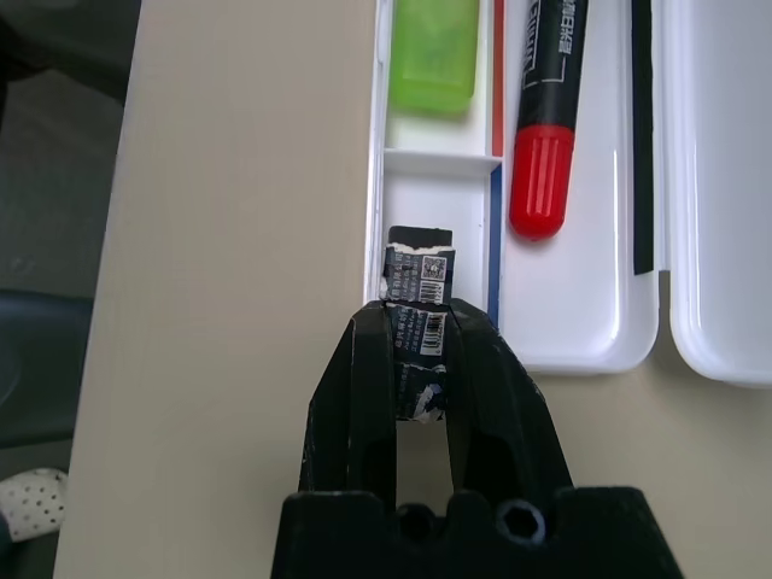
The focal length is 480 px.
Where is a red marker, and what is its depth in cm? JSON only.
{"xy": [556, 21], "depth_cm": 14.6}
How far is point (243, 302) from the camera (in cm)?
14.4
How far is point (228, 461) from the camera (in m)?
0.14
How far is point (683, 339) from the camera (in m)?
0.14
